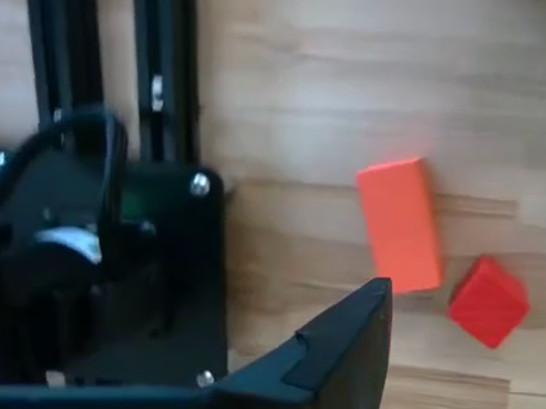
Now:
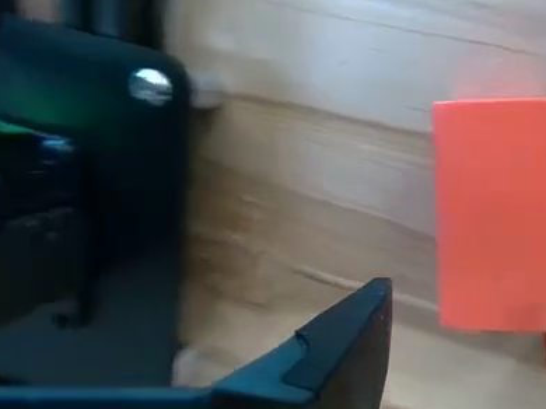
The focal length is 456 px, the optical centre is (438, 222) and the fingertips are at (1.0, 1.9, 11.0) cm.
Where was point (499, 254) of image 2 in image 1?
[403, 246]
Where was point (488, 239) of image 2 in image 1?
[395, 239]
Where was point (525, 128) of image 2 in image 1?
[404, 178]
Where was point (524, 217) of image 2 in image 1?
[412, 224]
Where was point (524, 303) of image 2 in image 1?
[421, 270]
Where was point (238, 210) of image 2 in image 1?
[253, 250]
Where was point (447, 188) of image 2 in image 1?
[369, 215]
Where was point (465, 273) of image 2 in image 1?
[387, 259]
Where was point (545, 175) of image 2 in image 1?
[423, 203]
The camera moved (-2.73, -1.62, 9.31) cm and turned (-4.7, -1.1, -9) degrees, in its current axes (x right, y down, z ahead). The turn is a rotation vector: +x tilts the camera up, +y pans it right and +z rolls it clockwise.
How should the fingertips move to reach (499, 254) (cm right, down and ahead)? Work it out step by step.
Same point in image 1: (403, 246)
Lens distortion: small
With the camera's turn undone = (403, 246) rotated by (4.7, 1.1, 9) degrees = (411, 204)
Disparity in x = 411 − 499 = -88 px
Pixels from centre = 411 − 438 = -27 px
Depth = (focal length × move right − pixels from centre × move ahead) ÷ disparity = (456 × (-2.73) − (-27) × 9.31) ÷ (-88) = (-1244.88 − (-251.37)) ÷ (-88) = -993.51 ÷ (-88) = 11.3 cm
Right of the camera = (x − centre x) × depth ÷ focal length = (499 − 438) × 11.3 ÷ 456 = 1.5 cm
Down from the camera = (y − centre y) × depth ÷ focal length = (254 − 222) × 11.3 ÷ 456 = 0.8 cm
Offset = (right, down, depth) − fingertips = (1.5, 0.8, 11.3) − (1.0, 1.9, 11.0) = (0.5, -1.1, 0.3) cm
Between the fingers? maybe
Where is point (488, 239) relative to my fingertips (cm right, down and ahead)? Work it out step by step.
Same point in image 1: (395, 239)
Lens distortion: small
With the camera's turn undone = (395, 239) rotated by (4.7, 1.1, 9) degrees = (405, 195)
Disparity in x = 405 − 488 = -83 px
Pixels from centre = 405 − 438 = -33 px
Depth = (focal length × move right − pixels from centre × move ahead) ÷ disparity = (456 × (-2.73) − (-33) × 9.31) ÷ (-83) = (-1244.88 − (-307.23)) ÷ (-83) = -937.65 ÷ (-83) = 11.3 cm
Right of the camera = (x − centre x) × depth ÷ focal length = (488 − 438) × 11.3 ÷ 456 = 1.2 cm
Down from the camera = (y − centre y) × depth ÷ focal length = (239 − 222) × 11.3 ÷ 456 = 0.4 cm
Offset = (right, down, depth) − fingertips = (1.2, 0.4, 11.3) − (1.0, 1.9, 11.0) = (0.2, -1.5, 0.3) cm
Between the fingers? maybe
